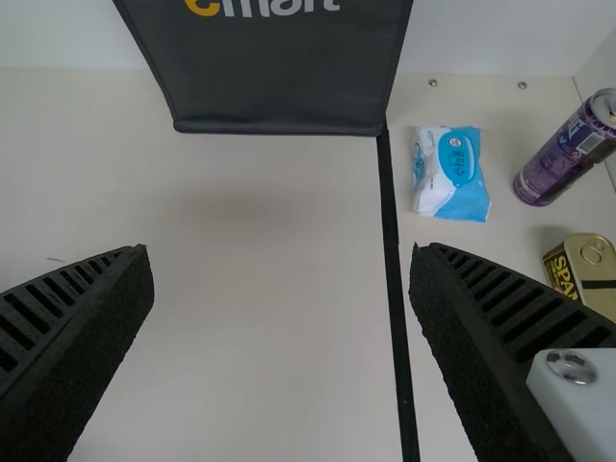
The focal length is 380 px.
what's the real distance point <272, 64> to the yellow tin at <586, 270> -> The distance is about 16.5 in.
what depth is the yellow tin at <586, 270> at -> 16.2 in, roughly.
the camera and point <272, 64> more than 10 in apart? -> Yes.
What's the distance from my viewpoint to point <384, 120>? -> The depth is 21.7 in.
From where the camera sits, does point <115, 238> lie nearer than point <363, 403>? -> No.
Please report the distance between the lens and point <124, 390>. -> The depth is 15.5 in.
